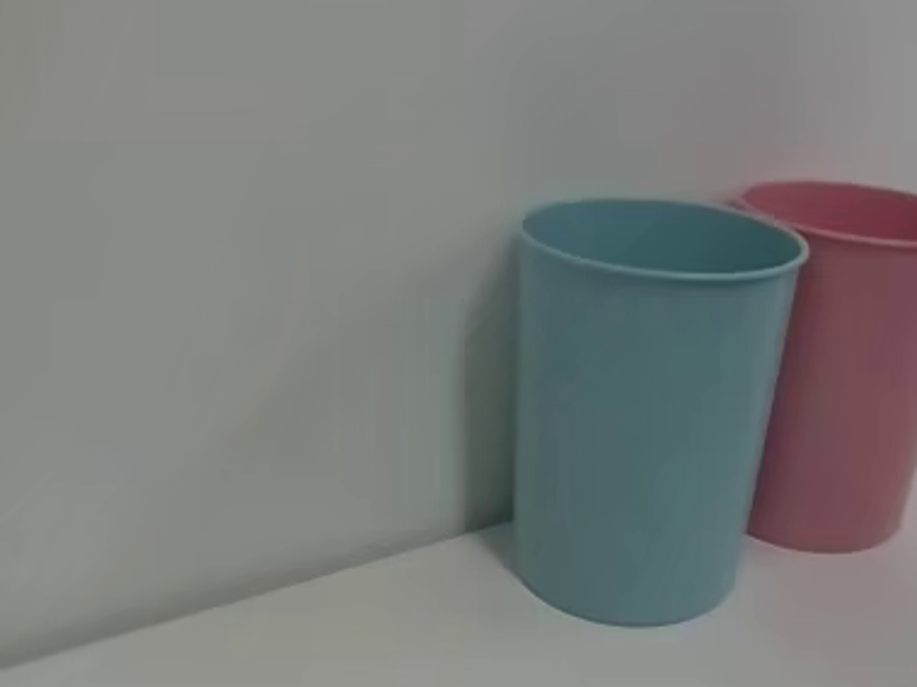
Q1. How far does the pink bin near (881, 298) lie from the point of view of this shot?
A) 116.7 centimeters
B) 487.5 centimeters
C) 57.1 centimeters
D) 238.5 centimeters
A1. C) 57.1 centimeters

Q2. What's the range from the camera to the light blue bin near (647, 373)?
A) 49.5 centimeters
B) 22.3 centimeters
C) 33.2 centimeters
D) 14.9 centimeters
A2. A) 49.5 centimeters

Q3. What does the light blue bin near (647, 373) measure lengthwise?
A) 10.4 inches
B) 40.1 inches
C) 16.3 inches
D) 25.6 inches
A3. A) 10.4 inches

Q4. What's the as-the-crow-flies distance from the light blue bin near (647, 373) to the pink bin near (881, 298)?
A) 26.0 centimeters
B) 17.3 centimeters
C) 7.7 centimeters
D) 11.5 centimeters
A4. B) 17.3 centimeters

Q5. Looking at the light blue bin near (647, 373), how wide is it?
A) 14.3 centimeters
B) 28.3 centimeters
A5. A) 14.3 centimeters

